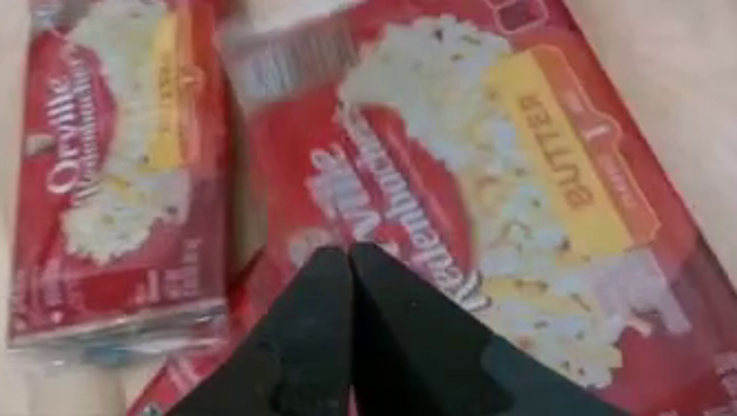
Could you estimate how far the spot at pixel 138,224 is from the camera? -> 9.6 in
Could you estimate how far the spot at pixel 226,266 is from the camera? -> 9.2 in
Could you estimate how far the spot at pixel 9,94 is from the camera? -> 12.3 in
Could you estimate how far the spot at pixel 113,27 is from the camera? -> 10.8 in
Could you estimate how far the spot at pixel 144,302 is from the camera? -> 9.3 in
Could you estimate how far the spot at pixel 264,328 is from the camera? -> 3.0 in
